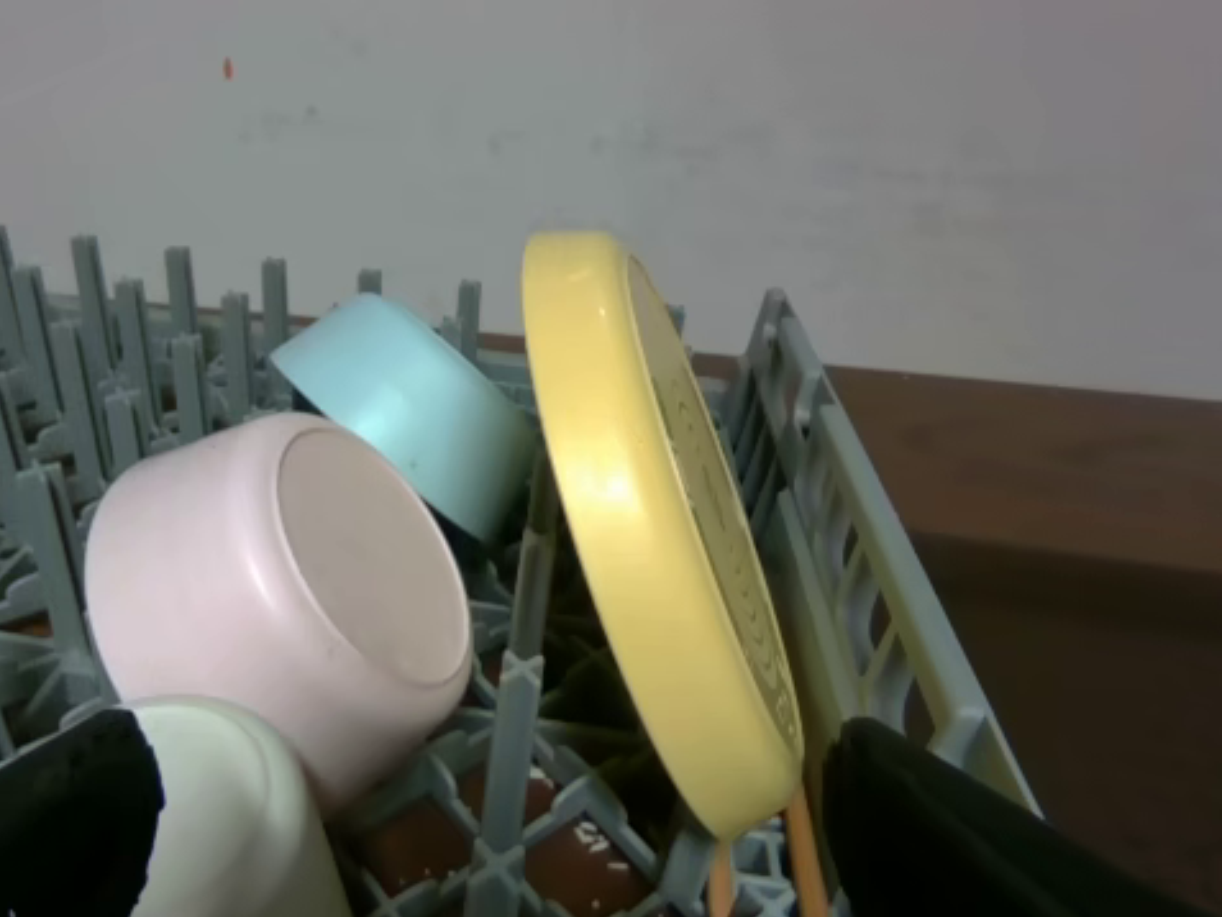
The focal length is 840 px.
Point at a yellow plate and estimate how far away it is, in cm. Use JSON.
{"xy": [646, 485], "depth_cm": 17.6}
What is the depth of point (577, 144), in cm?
54.9
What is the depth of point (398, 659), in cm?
21.3
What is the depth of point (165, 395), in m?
0.462
